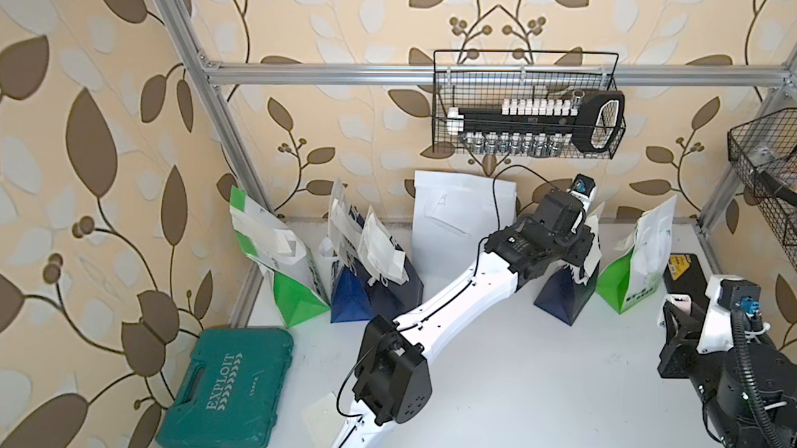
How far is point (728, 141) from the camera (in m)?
0.880
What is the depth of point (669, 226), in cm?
94.7
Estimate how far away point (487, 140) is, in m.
0.886
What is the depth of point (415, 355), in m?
0.547
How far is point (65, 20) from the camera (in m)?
0.639
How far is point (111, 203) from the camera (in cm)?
71.7
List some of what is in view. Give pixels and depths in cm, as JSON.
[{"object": "blue white Cheerful bag", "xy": [351, 299], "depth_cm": 100.8}, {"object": "aluminium frame", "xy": [789, 81], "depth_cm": 92.6}, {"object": "dark tool in basket", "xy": [794, 187], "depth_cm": 76.1}, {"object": "black socket set holder", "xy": [591, 120], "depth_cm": 84.7}, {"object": "green tool case", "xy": [229, 397], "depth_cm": 87.2}]
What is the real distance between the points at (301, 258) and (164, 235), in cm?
24.9
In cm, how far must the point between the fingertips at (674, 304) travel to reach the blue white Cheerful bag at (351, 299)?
65.5
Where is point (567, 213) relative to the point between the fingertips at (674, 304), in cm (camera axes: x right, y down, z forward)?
-13.5, -12.9, 4.8
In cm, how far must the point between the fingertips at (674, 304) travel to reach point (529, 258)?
20.6
